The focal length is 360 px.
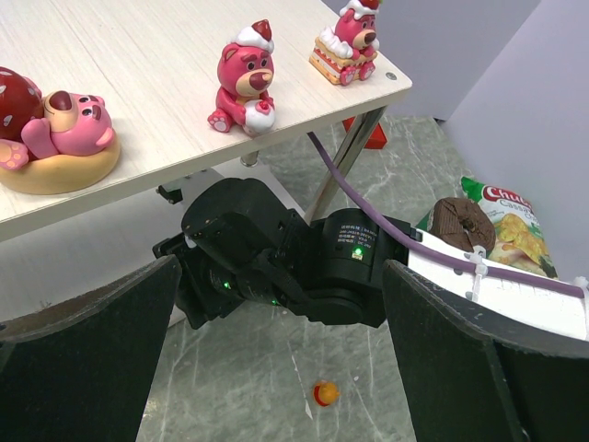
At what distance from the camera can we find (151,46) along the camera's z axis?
0.898ft

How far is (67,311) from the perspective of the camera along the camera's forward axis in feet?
0.288

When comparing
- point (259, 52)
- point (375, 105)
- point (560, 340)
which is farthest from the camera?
point (375, 105)

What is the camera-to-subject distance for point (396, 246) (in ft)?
0.879

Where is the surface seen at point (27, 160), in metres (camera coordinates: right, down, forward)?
(-0.123, -0.029, 0.165)

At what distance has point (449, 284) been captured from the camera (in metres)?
0.250

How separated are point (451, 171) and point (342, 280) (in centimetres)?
74.2

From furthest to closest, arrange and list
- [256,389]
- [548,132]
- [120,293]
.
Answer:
[548,132]
[256,389]
[120,293]

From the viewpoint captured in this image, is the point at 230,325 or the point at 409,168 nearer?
the point at 230,325

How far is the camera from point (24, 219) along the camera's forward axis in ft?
0.581

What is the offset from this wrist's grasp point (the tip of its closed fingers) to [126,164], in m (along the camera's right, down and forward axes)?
(-0.091, -0.052, 0.059)

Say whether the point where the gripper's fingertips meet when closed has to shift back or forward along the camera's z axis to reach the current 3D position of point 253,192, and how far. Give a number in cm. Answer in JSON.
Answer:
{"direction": "forward", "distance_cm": 10.8}

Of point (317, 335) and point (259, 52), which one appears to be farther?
point (317, 335)

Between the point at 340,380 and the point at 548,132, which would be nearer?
the point at 340,380

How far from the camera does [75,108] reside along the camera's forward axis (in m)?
0.174

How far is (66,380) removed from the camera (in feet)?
0.253

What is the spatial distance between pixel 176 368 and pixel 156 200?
237 millimetres

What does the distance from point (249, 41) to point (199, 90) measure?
66 millimetres

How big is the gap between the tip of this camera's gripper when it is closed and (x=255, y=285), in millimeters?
155

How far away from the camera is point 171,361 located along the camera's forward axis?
47.5 cm

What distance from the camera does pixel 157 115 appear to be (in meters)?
0.236

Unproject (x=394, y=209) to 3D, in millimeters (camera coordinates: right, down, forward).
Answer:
(210, -29, 749)

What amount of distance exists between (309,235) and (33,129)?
200mm

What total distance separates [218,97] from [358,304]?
0.167 metres

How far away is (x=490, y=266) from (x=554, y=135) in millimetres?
688

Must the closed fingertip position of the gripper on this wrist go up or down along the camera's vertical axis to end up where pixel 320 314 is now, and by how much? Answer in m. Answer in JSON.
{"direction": "down", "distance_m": 0.049}

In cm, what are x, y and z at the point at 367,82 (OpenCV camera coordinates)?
(6.9, -13.0, 33.2)
